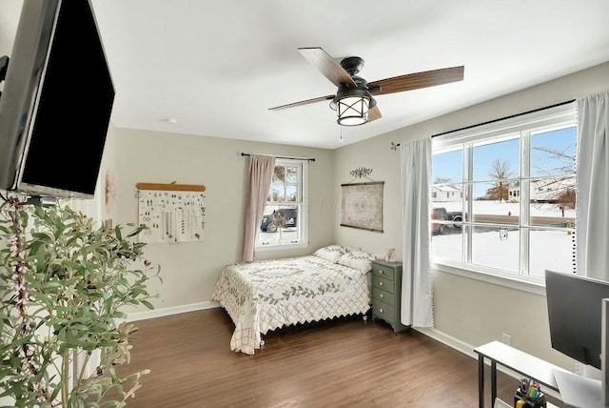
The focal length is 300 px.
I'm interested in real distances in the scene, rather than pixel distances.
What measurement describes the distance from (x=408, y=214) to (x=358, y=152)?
61.0 inches

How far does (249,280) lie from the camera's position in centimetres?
341

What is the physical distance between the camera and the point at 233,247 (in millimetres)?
4477

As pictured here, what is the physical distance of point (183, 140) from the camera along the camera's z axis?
4.16m

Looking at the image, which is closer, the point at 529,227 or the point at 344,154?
the point at 529,227

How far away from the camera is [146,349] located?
3.08 meters

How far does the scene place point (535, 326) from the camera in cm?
245

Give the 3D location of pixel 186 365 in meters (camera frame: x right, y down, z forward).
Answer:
(-1.11, 1.51, 2.77)

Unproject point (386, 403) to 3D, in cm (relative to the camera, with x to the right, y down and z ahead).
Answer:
(62, 151, 224)

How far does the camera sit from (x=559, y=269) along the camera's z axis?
95.7 inches

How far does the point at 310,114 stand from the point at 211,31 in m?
1.64

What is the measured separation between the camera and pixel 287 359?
2.88 meters

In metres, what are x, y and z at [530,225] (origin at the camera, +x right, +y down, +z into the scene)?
(2.00, 0.19, 2.61)

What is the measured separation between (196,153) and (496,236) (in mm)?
3824

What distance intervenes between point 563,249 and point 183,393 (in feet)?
10.8

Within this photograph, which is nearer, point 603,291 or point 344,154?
point 603,291

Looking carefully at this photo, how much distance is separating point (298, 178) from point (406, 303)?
8.64ft

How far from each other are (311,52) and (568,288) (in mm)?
1799

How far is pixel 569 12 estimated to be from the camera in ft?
5.10

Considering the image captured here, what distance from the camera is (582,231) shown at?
7.06ft

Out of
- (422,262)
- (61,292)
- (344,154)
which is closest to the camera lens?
(61,292)

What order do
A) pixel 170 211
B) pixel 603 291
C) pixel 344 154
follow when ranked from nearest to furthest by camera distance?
pixel 603 291
pixel 170 211
pixel 344 154

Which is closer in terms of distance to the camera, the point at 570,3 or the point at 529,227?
the point at 570,3
